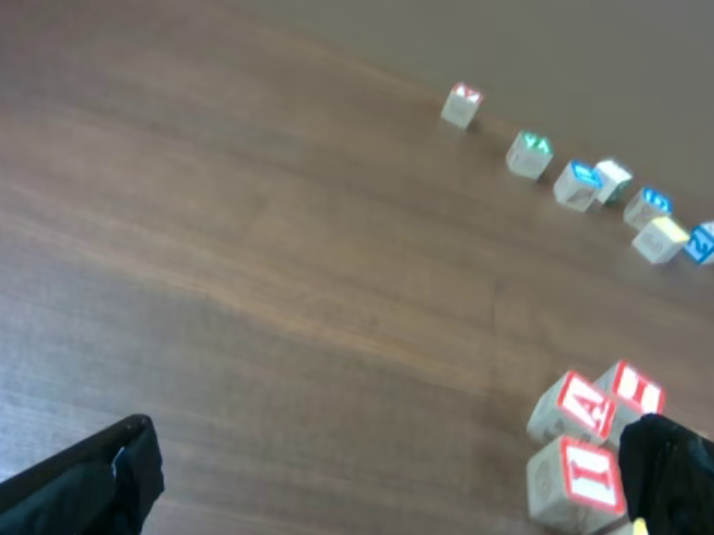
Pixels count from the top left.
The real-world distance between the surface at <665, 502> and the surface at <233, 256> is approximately 24 centimetres.
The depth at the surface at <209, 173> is 33 centimetres.
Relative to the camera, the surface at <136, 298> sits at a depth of 25 centimetres.
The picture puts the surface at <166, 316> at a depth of 24 centimetres.
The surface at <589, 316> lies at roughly 34 centimetres from the camera.
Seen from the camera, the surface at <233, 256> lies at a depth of 28 centimetres.
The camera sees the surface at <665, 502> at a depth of 8 centimetres.
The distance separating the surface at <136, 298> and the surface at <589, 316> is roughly 29 centimetres.
